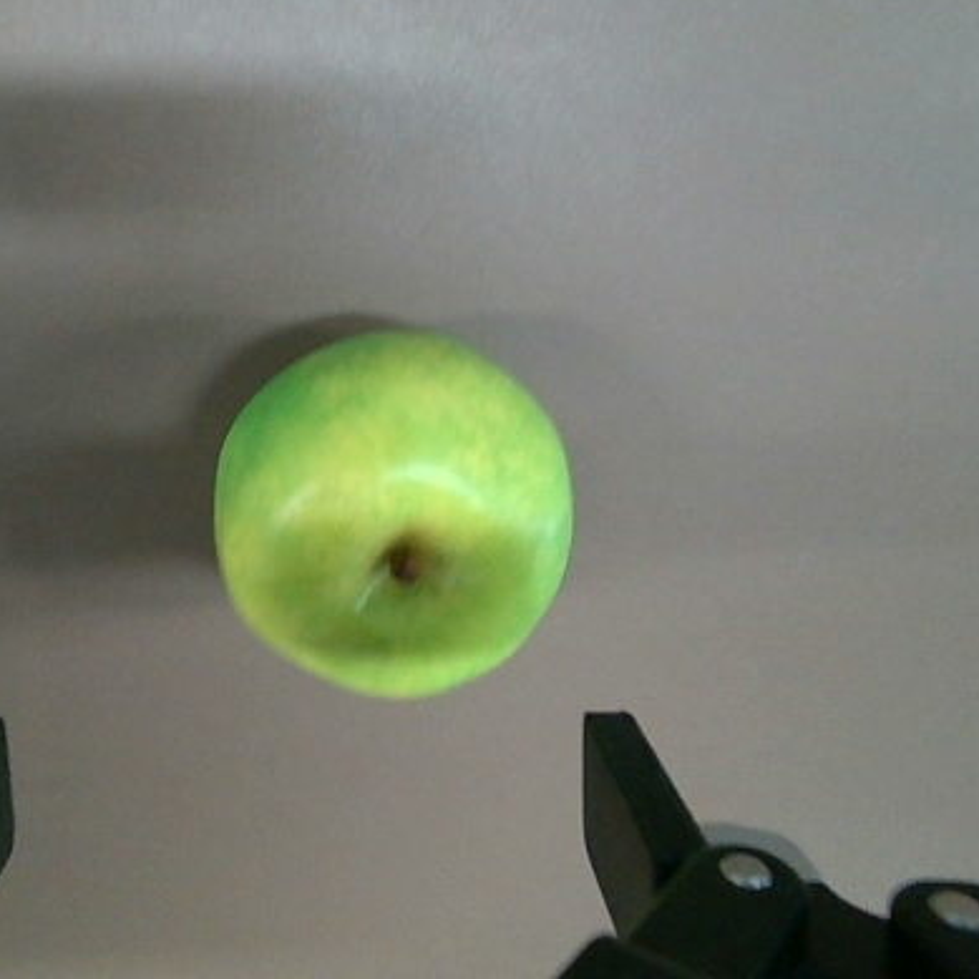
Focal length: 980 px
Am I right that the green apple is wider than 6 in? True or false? False.
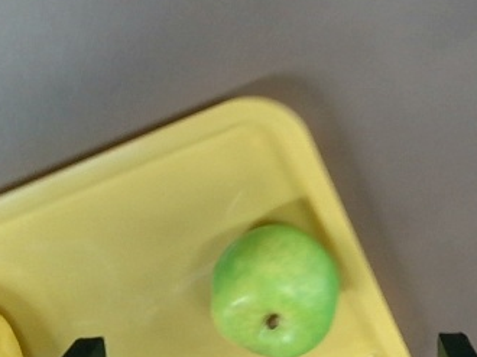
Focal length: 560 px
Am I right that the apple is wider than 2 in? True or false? True.
